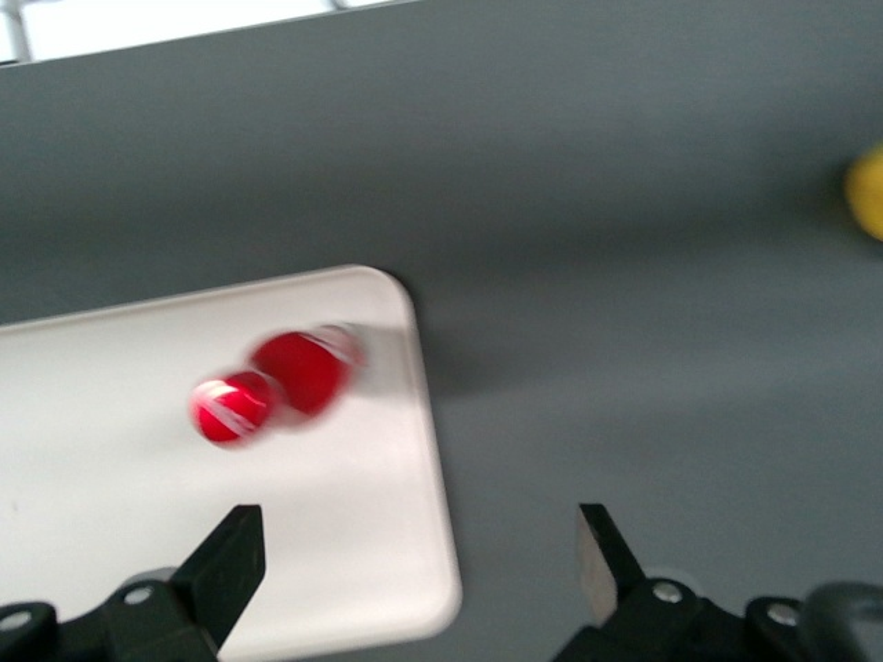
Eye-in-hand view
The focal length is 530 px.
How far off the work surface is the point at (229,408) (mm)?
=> It's 139 mm up.
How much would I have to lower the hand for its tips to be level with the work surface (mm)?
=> The drop is 226 mm.
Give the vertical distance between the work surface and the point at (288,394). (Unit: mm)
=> Its height is 118 mm.
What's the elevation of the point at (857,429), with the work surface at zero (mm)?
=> Its height is 0 mm.
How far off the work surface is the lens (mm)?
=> The camera is at 378 mm.
